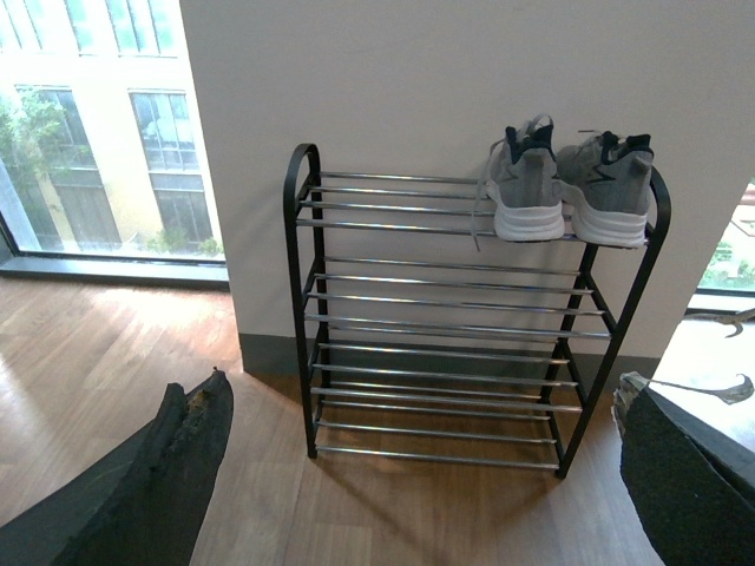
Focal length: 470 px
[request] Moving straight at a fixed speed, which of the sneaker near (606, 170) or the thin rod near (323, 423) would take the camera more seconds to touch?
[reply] the thin rod
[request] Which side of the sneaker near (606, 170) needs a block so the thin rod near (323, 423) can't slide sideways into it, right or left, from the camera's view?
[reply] left
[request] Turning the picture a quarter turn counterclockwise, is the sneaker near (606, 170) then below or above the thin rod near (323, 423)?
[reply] above
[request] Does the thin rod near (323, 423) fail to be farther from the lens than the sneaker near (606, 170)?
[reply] no
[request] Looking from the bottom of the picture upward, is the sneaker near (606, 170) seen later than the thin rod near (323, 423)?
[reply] yes
